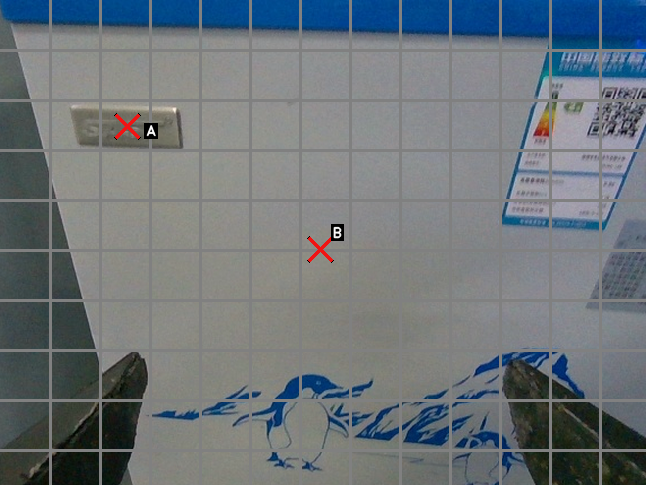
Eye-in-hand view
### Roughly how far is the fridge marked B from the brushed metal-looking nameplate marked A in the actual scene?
5.8 in

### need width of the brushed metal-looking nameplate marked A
1.0 in

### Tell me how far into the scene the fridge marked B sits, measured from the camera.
12.3 in

